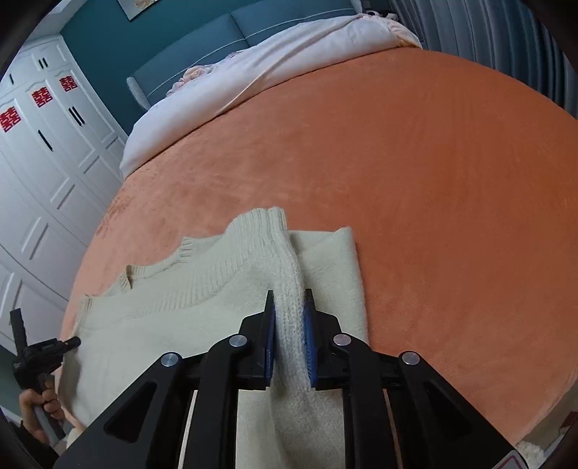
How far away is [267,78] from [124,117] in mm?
1729

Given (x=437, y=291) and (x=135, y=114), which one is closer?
(x=437, y=291)

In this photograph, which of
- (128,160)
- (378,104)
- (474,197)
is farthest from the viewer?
(128,160)

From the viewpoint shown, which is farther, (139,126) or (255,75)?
(139,126)

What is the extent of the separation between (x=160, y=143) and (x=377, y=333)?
3.455 feet

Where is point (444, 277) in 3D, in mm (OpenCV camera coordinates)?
(125, 29, 149)

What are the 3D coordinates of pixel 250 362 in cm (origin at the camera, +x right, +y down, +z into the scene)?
(-1.4, 4.2, 7.0)

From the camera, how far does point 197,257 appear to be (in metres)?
0.257

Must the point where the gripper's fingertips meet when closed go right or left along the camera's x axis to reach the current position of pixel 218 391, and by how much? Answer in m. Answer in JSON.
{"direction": "left", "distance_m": 0.022}

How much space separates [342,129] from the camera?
33.9 cm

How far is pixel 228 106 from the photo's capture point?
77.4 cm

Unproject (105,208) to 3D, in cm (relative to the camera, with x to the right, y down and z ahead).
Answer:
(-139.7, -25.7, 126.2)

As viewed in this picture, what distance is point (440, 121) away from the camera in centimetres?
27.0

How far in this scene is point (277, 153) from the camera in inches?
14.21

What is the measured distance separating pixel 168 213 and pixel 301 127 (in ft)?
1.022

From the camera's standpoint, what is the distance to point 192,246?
0.274m

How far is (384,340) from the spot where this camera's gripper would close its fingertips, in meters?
0.077

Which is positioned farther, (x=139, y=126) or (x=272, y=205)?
(x=139, y=126)

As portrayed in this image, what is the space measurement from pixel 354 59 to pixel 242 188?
0.952 metres

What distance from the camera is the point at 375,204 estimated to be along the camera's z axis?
0.721 feet

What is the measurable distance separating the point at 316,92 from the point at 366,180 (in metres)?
0.449

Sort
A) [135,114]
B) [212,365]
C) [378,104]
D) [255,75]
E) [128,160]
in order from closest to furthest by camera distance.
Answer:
[212,365] < [378,104] < [255,75] < [128,160] < [135,114]

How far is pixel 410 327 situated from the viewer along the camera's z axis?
140 millimetres

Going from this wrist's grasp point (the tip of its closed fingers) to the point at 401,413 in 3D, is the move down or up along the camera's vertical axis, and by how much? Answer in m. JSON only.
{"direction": "down", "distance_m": 0.020}

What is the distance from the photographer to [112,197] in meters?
1.349

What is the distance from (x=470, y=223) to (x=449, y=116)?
25.2 centimetres

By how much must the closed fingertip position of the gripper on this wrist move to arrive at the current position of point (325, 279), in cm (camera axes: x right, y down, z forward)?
(2.8, -0.6, 5.4)
